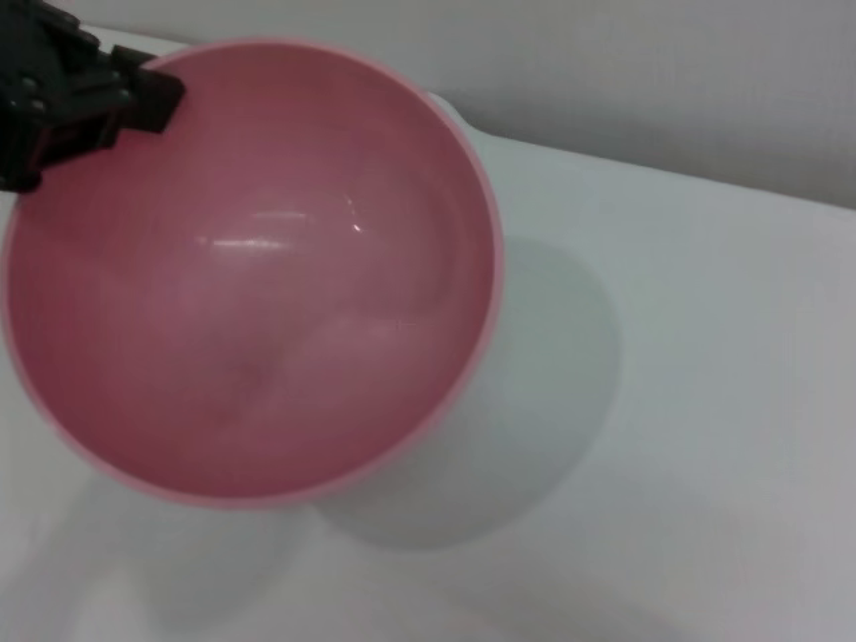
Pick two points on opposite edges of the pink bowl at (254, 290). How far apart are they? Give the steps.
Actual size ≈ 14.3 cm
Edges: (88, 454), (430, 102)
Apparent size = √((430 - 88)² + (454 - 102)²) = 491 px
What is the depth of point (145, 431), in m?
0.25
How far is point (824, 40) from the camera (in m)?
0.33
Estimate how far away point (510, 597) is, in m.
0.26
